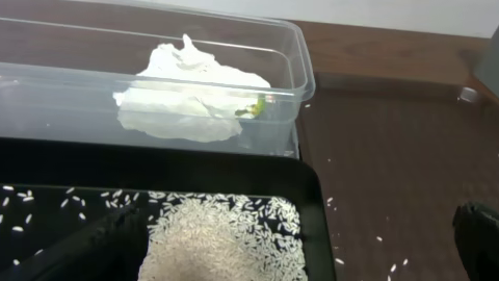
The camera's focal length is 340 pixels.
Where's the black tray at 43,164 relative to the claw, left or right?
Left
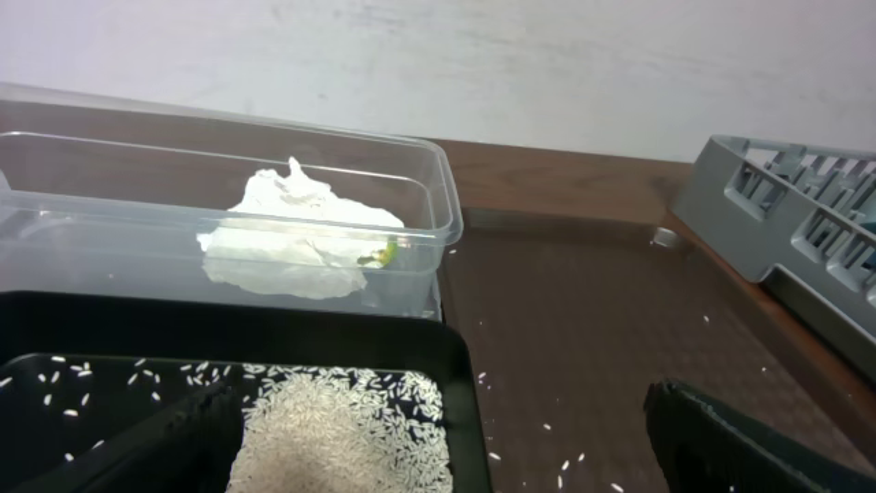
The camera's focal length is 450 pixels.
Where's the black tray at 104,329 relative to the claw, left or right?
Left
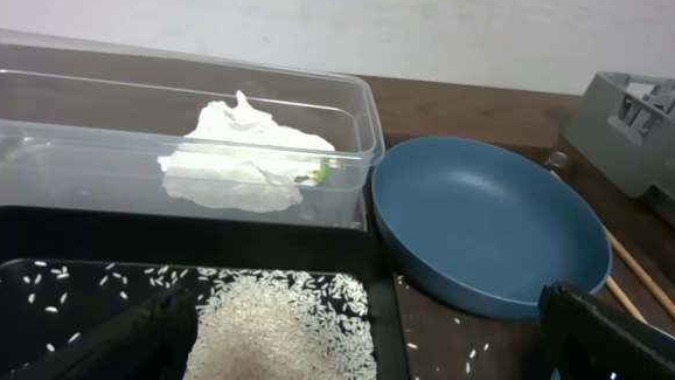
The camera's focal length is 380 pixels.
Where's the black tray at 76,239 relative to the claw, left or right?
Left
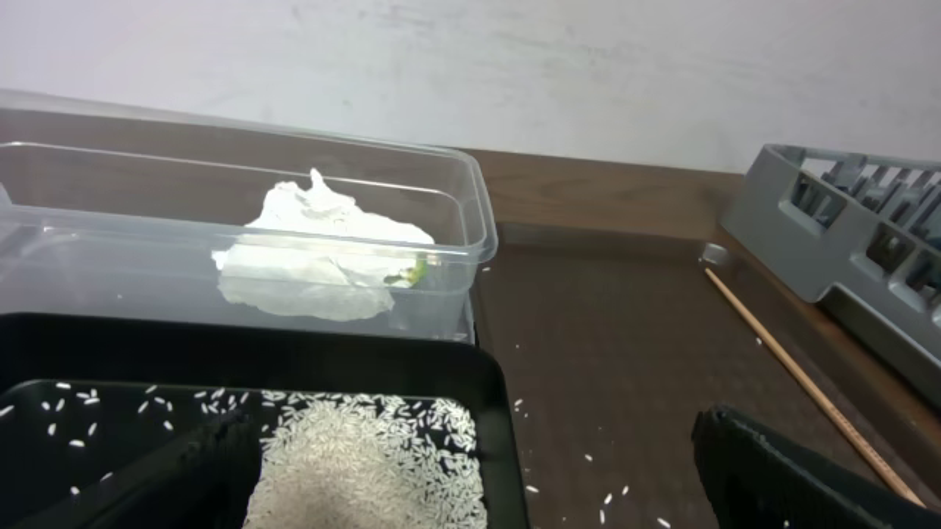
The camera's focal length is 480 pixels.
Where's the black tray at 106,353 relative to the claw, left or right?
Left
